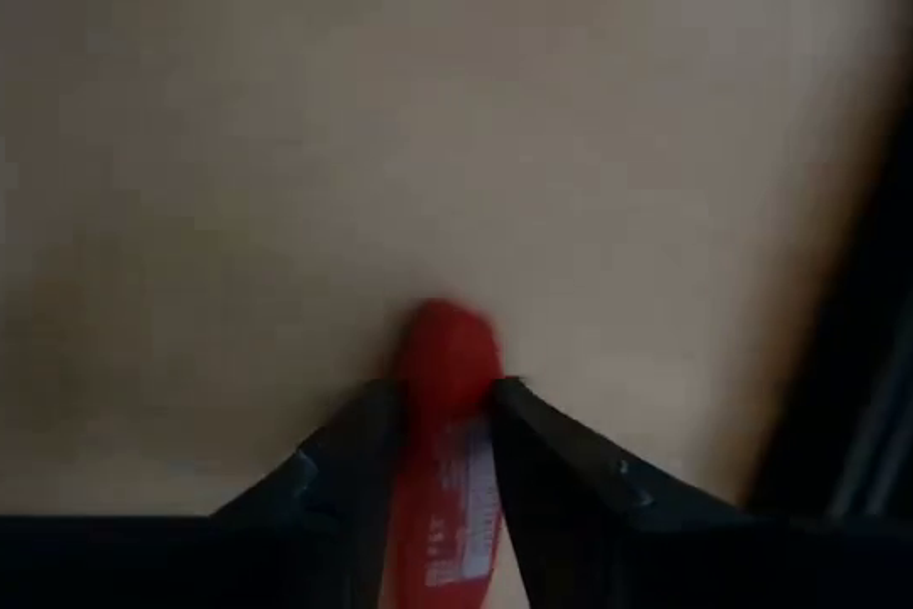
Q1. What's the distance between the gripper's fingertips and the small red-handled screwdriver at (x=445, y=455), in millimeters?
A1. 10

